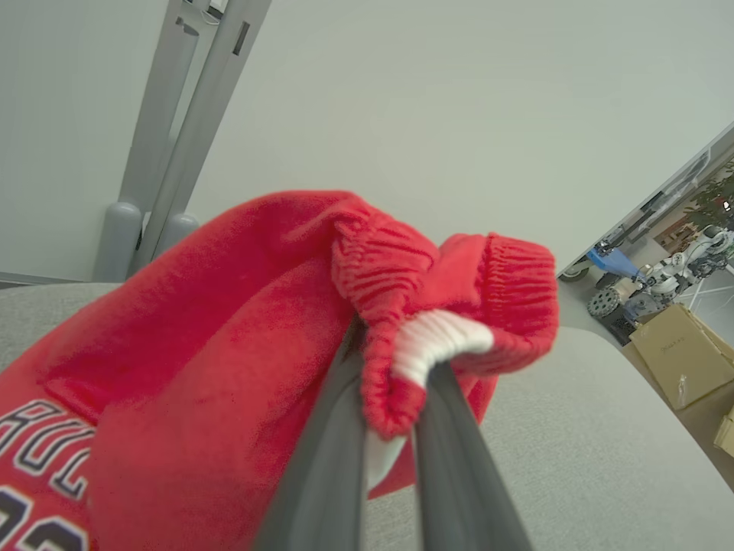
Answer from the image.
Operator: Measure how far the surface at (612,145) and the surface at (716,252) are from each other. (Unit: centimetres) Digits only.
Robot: 182.3
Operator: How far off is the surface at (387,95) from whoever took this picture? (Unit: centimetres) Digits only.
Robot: 49.0
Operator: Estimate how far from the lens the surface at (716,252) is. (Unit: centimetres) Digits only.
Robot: 188.1
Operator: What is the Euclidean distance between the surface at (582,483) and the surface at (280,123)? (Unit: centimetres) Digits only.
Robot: 53.2
